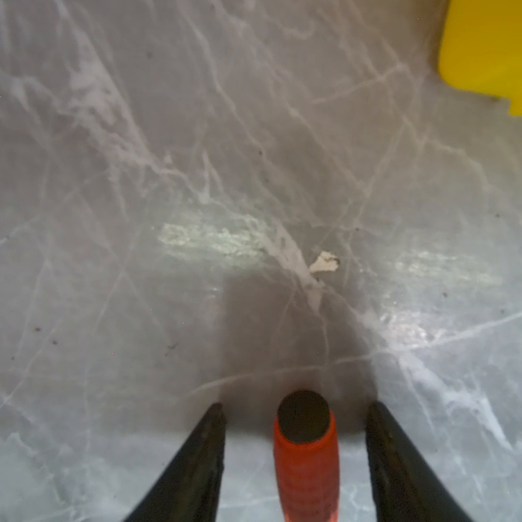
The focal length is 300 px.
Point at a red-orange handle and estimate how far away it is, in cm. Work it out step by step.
Location: (305, 469)
Endpoints: (273, 455), (339, 455)
Apparent span = 339 - 273 = 66 px
Physical span: about 1.8 cm
Depth = focal length * physical span / apparent span = 300 * 1.8 / 66 = 8.2 cm
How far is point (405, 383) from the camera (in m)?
0.09
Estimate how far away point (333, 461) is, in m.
0.08
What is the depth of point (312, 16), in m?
0.07
